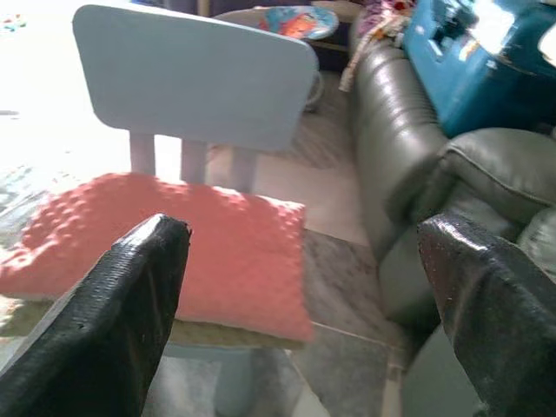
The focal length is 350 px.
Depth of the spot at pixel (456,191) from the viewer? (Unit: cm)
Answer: 68.4 centimetres
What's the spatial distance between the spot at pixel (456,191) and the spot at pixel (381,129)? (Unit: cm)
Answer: 34.6 centimetres
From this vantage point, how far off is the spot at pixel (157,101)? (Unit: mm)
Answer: 594 millimetres
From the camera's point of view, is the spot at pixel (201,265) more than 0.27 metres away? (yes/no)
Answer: Yes
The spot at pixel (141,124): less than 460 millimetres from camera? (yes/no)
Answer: No
